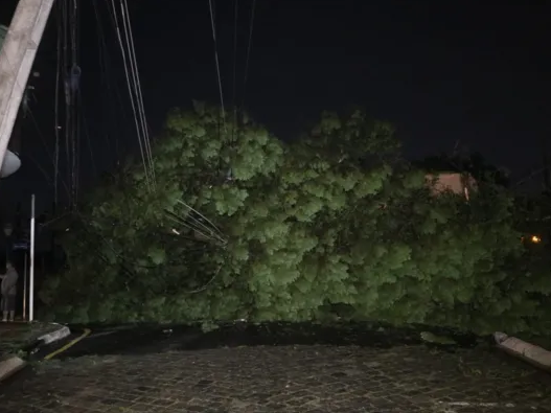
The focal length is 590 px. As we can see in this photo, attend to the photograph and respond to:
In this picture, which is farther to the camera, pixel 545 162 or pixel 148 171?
pixel 545 162

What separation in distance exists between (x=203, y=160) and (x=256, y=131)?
5.24 ft

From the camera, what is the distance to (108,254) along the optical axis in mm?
15374

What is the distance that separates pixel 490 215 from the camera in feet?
43.9

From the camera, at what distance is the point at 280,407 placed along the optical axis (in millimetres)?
6513

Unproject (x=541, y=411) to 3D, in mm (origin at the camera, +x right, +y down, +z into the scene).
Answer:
(2763, 2135, 6235)

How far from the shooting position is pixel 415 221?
45.6 feet

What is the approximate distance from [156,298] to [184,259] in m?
1.22

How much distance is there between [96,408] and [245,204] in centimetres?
812

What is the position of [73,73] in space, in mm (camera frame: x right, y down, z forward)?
(-5063, -3332, 14539)

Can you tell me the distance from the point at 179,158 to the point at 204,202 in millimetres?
1334

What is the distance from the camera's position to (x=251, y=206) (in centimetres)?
1396

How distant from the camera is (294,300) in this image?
14.0 meters

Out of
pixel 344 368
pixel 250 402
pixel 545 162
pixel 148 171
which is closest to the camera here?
pixel 250 402

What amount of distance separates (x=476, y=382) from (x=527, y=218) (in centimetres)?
703

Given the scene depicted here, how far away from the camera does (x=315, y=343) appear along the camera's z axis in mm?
10774

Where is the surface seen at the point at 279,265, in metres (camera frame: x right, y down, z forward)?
(0.09, 1.37, 13.71)

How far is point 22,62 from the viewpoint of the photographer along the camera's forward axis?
6.84m

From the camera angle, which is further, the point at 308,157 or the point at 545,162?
the point at 545,162

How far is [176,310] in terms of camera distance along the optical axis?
14.8m

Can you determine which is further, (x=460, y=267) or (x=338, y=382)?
(x=460, y=267)

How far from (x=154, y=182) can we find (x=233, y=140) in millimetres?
2268

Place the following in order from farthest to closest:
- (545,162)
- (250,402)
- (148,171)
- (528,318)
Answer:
(545,162) > (148,171) > (528,318) > (250,402)
